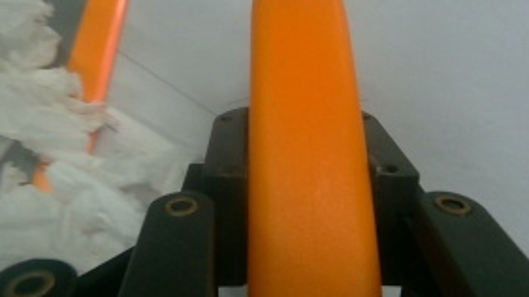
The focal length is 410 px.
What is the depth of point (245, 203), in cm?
7.8
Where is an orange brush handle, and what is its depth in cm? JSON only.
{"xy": [313, 247], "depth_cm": 7.0}
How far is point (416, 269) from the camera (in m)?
0.072
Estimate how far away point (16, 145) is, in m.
0.156
